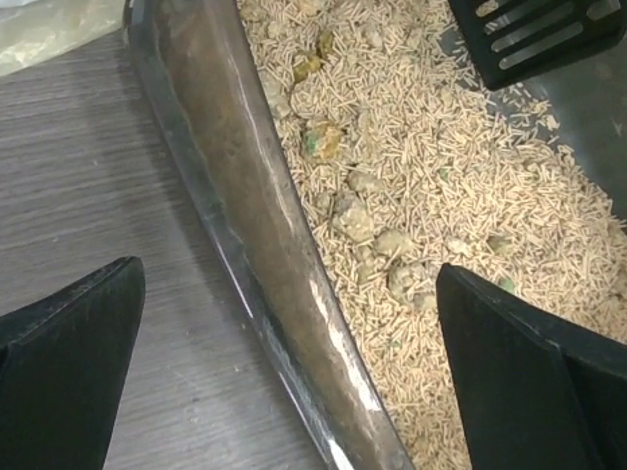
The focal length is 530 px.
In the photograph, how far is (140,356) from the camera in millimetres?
260

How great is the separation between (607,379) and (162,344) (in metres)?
0.23

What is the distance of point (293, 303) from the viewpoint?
0.21 meters

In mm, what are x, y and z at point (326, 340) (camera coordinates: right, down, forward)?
(5, 40, 201)

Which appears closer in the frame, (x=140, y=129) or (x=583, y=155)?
(x=140, y=129)

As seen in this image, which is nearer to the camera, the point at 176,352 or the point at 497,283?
the point at 176,352

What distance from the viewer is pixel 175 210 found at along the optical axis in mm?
270

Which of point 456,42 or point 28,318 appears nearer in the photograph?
point 28,318

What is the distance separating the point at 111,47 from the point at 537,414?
0.26 meters

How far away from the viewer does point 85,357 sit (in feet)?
0.35

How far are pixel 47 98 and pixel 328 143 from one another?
0.465ft

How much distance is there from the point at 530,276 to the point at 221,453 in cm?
19.9

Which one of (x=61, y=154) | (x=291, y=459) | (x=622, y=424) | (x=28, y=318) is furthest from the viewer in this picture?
(x=291, y=459)

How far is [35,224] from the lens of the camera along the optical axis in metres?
0.25

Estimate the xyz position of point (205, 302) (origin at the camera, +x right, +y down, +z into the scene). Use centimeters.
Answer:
(-5.6, 3.5, 27.2)

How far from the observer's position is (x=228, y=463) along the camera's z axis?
270 millimetres

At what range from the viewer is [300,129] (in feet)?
0.87

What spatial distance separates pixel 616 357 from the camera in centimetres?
8.4

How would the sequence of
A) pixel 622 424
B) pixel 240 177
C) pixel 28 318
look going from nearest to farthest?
pixel 622 424 → pixel 28 318 → pixel 240 177

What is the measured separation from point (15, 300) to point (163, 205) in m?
0.08

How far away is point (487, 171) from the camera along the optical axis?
0.32 metres

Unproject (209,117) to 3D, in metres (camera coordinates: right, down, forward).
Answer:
(-0.040, -0.045, 0.200)

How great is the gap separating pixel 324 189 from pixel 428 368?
0.368 feet
